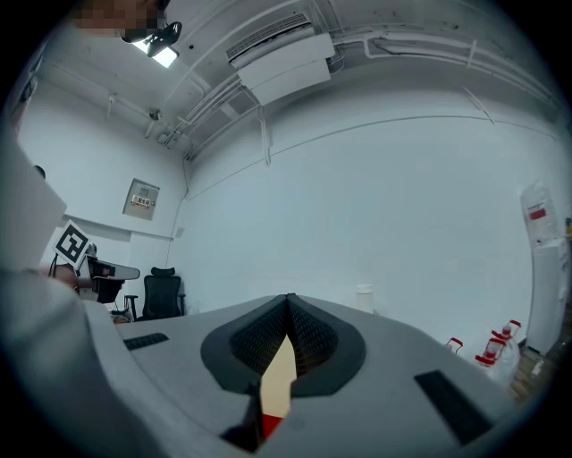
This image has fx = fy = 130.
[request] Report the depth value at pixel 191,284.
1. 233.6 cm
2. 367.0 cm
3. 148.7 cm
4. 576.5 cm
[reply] 3
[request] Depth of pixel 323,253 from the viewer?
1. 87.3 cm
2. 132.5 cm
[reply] 1
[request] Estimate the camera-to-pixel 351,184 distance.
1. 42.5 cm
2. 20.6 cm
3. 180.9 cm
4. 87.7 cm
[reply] 4
